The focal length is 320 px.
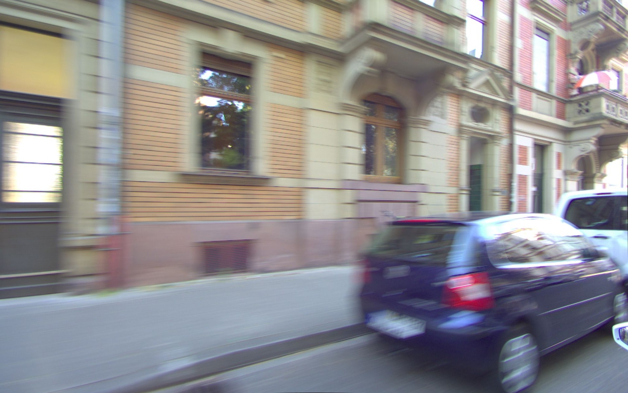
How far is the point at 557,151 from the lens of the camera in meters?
11.8

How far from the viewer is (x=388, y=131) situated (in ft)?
28.1

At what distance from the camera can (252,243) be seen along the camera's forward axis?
19.4 feet

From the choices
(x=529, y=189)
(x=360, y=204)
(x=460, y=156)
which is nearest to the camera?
(x=360, y=204)

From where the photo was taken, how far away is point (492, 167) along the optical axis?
9.76 meters

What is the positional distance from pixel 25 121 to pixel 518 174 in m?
12.2

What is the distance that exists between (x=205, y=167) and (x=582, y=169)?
14968 mm

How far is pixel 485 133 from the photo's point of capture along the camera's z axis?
966 cm

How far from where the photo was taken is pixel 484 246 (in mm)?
2610

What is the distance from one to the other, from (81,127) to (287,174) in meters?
3.31

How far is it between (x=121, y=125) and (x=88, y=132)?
1.41 ft

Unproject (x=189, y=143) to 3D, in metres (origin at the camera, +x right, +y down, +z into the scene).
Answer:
(-2.12, -0.89, 5.37)

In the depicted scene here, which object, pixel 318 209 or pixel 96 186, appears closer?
pixel 96 186

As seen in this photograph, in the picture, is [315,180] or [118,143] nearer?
[118,143]

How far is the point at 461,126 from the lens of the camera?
878cm

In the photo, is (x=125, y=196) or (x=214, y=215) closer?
(x=125, y=196)

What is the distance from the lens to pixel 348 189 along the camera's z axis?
6872 mm

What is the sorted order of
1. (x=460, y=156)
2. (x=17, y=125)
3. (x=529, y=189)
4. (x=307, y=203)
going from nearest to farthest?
(x=17, y=125)
(x=307, y=203)
(x=460, y=156)
(x=529, y=189)

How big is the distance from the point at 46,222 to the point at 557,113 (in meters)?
14.9

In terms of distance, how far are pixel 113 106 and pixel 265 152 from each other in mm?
2442

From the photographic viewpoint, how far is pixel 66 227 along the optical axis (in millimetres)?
4508

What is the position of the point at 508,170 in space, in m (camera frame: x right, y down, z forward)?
(6.05, -0.87, 10.17)

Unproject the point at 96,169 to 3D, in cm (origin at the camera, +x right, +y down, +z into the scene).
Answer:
(-318, -41, 466)
